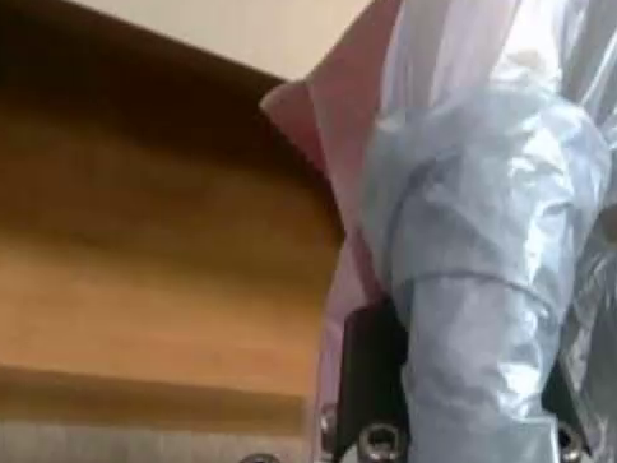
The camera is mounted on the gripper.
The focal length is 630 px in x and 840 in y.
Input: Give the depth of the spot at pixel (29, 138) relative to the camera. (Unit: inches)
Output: approximately 21.5 in
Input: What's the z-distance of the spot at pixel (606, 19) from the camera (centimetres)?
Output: approximately 10.8 cm
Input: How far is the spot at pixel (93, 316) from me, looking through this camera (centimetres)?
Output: approximately 47.3 cm
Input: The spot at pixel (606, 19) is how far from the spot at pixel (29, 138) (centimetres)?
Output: approximately 51.9 cm
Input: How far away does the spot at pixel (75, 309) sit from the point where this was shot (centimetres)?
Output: approximately 47.1 cm
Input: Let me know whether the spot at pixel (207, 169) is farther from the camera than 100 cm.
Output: no
